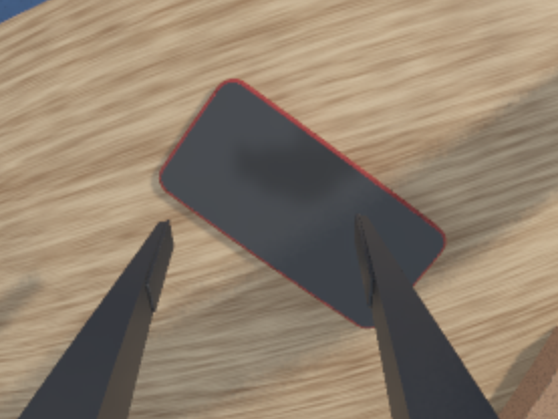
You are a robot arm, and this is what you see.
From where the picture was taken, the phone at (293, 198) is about 27.8cm away.
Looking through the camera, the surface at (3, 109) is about 28.2cm away.
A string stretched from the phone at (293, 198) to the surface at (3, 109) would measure 18.5cm.
